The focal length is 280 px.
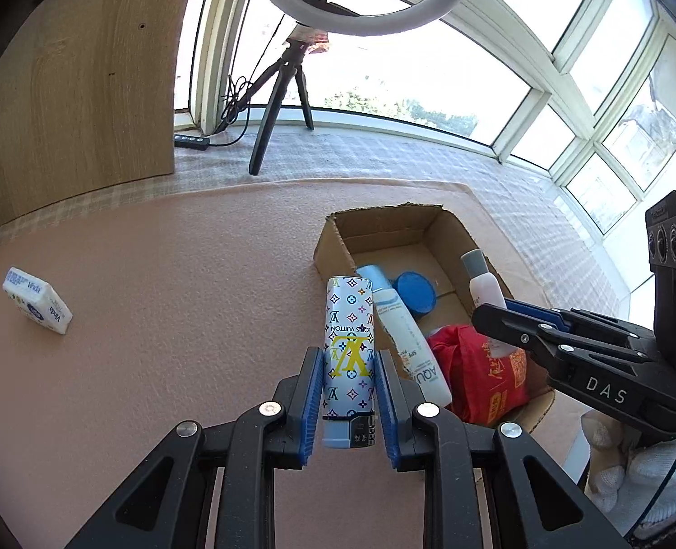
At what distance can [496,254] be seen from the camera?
0.413 m

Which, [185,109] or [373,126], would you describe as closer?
[185,109]

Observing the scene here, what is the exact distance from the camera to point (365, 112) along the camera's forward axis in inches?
21.54

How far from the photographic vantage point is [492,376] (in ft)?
0.678

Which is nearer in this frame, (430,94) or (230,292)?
(230,292)

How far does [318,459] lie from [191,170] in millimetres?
365

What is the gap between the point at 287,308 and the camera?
24.8cm

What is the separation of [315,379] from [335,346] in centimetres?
2.1

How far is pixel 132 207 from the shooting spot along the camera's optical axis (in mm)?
256

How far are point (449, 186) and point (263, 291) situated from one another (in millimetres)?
419

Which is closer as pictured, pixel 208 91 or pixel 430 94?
pixel 208 91

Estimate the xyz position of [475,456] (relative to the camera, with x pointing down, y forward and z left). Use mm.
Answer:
(50, 57, -37)

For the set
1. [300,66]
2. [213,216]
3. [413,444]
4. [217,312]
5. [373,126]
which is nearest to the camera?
[413,444]

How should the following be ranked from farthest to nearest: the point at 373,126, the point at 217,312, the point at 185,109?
the point at 373,126 → the point at 185,109 → the point at 217,312

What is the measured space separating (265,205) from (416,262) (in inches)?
7.59

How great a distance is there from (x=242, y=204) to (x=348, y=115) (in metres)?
0.362

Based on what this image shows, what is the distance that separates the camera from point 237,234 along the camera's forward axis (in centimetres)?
27.9

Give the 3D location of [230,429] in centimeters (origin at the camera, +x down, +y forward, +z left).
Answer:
(4.6, 7.0, 3.3)

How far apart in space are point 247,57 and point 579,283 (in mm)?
873

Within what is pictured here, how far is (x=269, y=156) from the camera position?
38.2 centimetres

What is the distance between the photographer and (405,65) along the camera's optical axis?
466 mm

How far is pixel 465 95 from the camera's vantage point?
57.9cm

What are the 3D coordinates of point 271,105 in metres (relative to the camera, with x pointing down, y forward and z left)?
(-0.222, 0.310, 0.089)
